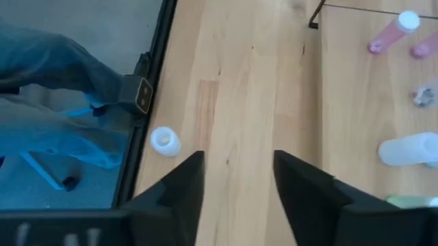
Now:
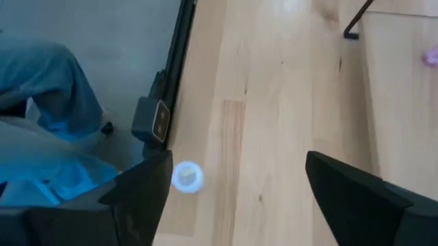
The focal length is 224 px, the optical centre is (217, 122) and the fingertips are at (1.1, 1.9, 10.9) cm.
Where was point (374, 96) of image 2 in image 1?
[324, 78]
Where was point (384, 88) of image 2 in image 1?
[333, 71]
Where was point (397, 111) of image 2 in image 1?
[342, 91]
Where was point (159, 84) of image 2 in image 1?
[143, 63]
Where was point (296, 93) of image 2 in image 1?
[263, 74]
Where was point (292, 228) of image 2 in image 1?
[252, 187]
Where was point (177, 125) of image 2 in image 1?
[159, 100]
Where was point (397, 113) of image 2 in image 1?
[341, 93]
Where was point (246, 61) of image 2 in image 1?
[221, 45]
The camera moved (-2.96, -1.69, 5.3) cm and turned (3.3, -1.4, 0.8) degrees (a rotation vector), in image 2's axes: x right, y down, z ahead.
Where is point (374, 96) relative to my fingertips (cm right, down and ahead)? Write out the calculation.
Same point in image 1: (324, 78)
Lens distortion: small
Corrected for the turn = (324, 78) rotated by (-3.3, 1.4, -0.8) degrees = (329, 89)
Parallax in x = 329 − 374 = -45 px
Pixels from centre = 329 − 217 = 112 px
Depth = (focal length × move right − pixels from centre × move ahead) ÷ parallax = (224 × (-2.96) − 112 × 5.3) ÷ (-45) = (-663.04 − 593.6) ÷ (-45) = -1256.64 ÷ (-45) = 27.9 cm
Right of the camera ≈ 19.8 cm
Down from the camera ≈ -3.3 cm
Offset = (right, down, depth) − fingertips = (19.8, -3.3, 27.9) − (1.1, 1.9, 10.9) = (18.7, -5.2, 17.0) cm
Between the fingers? no
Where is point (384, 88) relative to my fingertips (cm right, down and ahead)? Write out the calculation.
Same point in image 1: (333, 71)
Lens distortion: small
Corrected for the turn = (333, 71) rotated by (-3.3, 1.4, -0.8) degrees = (338, 82)
Parallax in x = 338 − 384 = -46 px
Pixels from centre = 338 − 217 = 121 px
Depth = (focal length × move right − pixels from centre × move ahead) ÷ parallax = (224 × (-2.96) − 121 × 5.3) ÷ (-46) = (-663.04 − 641.3) ÷ (-46) = -1304.34 ÷ (-46) = 28.4 cm
Right of the camera ≈ 21.5 cm
Down from the camera ≈ -4.4 cm
Offset = (right, down, depth) − fingertips = (21.5, -4.4, 28.4) − (1.1, 1.9, 10.9) = (20.4, -6.3, 17.5) cm
Between the fingers? no
